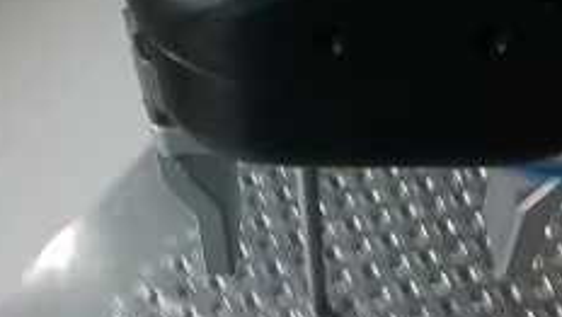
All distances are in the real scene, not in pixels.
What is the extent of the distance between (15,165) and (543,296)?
123.8 cm

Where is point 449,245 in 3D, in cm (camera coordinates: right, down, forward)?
(7.9, 4.1, 34.0)

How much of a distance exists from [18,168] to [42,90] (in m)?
0.21

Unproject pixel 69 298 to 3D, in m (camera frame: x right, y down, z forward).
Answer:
(-0.097, 0.065, 0.339)

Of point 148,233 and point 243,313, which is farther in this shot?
point 148,233

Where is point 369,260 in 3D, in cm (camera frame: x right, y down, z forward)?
(4.1, 4.7, 33.9)

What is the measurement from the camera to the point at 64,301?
0.34m

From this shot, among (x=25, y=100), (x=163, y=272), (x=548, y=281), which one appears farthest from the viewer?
(x=25, y=100)

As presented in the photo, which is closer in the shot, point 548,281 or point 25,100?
point 548,281

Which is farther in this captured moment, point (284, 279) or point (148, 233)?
point (148, 233)

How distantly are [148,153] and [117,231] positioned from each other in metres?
0.05

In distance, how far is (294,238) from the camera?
1.163 feet

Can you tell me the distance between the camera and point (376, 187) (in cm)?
36.8

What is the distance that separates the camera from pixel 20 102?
1512 mm

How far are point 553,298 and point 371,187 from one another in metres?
0.10

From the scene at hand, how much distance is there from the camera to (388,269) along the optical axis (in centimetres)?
33.4

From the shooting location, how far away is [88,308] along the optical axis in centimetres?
33.4

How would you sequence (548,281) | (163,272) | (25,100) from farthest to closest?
(25,100) → (163,272) → (548,281)

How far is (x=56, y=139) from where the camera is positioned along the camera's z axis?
1435mm

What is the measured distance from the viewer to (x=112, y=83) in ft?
5.01

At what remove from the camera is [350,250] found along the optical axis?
13.52 inches

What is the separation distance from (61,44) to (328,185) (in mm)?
1364

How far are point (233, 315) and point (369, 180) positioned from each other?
0.10 metres
